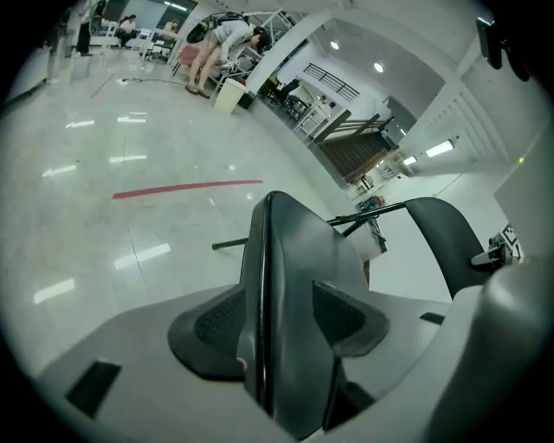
Range to the point at (187,280), in centimeters? A rough figure will do. Digits only. -> 38
Give me the range from the camera to the point at (396,211). Report lengths in centimeters. A rough figure will do. Digits only. -> 238
For the point at (244,150) and the point at (238,266), whose distance to the camera is larger? -> point at (244,150)
What's the straight distance from the point at (238,266) over to the point at (372,184), in centimeters? A rough figure will do. Digits only. -> 528
How far is the point at (372,184) from me, looking through this camera, in centimeters? A rough figure will do. Digits only. -> 412
Estimate the camera's range to the point at (260,139). Report lengths in centimeters. A rough figure will do. Digits only. -> 153
